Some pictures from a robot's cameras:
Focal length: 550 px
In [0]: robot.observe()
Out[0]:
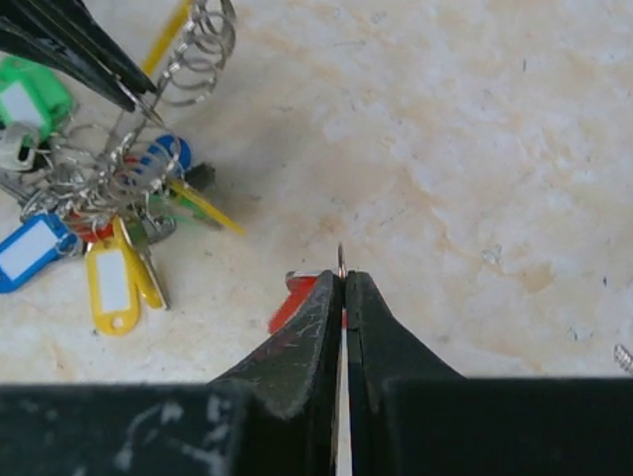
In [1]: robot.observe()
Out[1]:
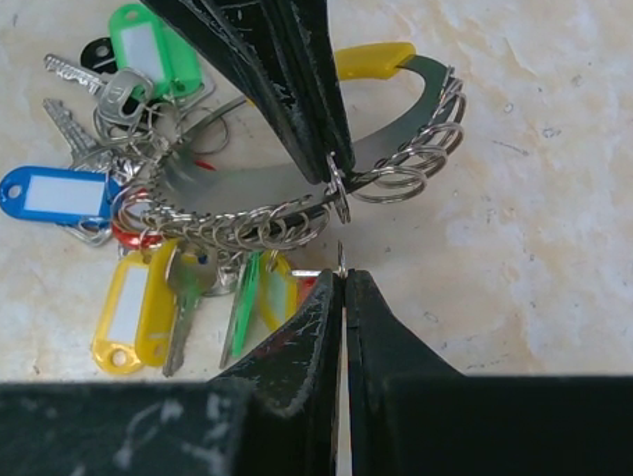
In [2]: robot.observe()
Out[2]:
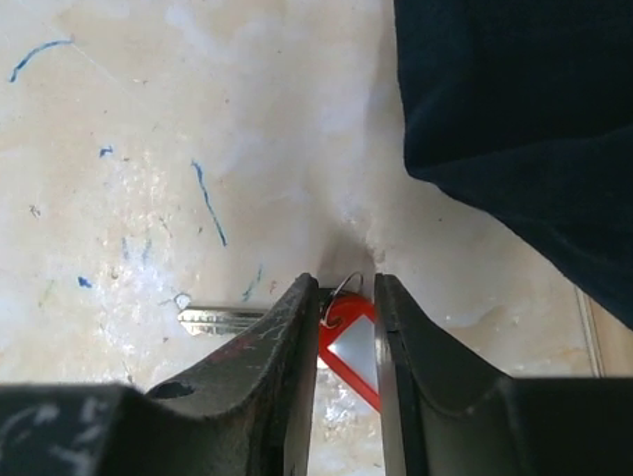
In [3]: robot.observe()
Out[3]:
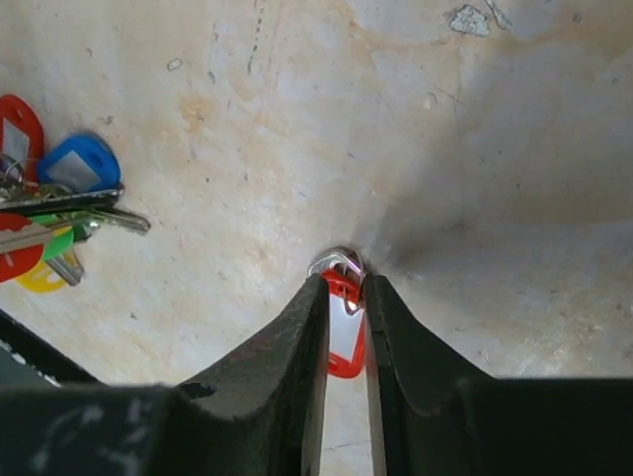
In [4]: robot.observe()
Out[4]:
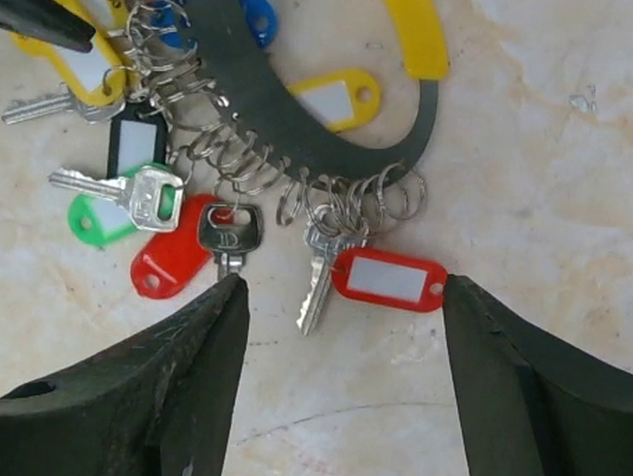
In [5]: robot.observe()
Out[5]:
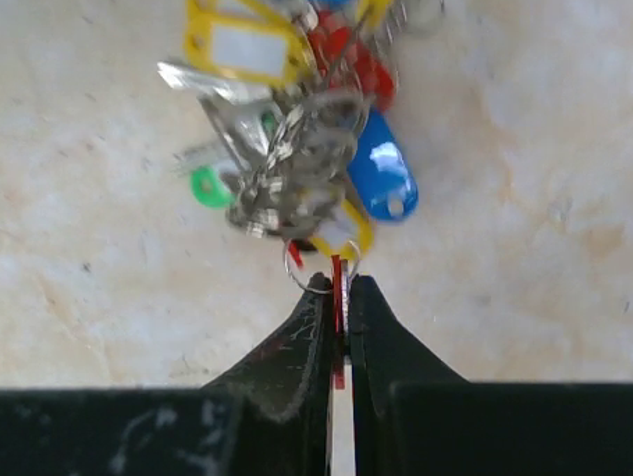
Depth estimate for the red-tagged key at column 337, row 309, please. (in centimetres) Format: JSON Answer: {"value_cm": 11.4}
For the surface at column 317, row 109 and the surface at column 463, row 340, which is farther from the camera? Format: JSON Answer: {"value": "surface at column 463, row 340"}
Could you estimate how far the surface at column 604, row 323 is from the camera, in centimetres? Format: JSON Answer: {"value_cm": 24.6}
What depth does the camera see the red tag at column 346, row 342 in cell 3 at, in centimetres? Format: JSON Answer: {"value_cm": 17.9}
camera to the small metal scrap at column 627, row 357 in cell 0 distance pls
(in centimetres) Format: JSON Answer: {"value_cm": 27.1}
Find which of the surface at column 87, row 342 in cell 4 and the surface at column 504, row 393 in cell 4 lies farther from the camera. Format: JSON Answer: {"value": "surface at column 87, row 342 in cell 4"}
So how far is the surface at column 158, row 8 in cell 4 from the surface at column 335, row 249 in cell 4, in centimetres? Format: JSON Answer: {"value_cm": 11.5}
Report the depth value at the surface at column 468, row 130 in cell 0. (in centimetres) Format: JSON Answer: {"value_cm": 30.0}
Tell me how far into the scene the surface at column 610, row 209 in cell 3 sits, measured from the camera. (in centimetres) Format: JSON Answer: {"value_cm": 11.0}
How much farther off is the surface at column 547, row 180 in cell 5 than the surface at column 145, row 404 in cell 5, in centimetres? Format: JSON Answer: {"value_cm": 19.3}
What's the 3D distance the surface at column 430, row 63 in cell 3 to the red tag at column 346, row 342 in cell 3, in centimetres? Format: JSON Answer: {"value_cm": 9.7}
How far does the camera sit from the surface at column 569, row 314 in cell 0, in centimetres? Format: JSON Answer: {"value_cm": 27.6}
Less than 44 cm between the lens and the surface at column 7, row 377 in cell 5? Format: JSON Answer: {"value": true}
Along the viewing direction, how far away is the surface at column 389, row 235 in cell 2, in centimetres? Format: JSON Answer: {"value_cm": 15.9}
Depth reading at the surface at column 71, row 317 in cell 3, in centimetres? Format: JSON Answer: {"value_cm": 29.2}
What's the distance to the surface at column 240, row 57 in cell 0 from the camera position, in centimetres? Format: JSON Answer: {"value_cm": 30.9}
